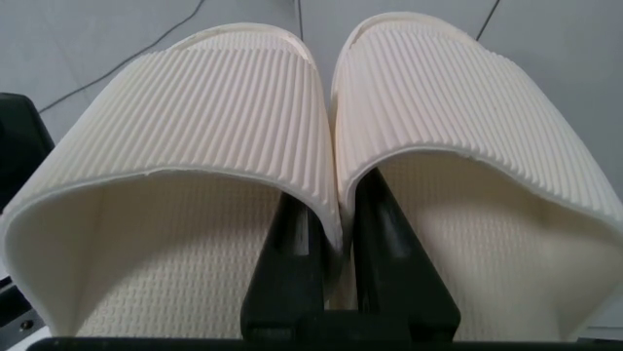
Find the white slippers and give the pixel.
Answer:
(224, 126)

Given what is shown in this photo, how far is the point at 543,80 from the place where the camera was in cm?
40.1
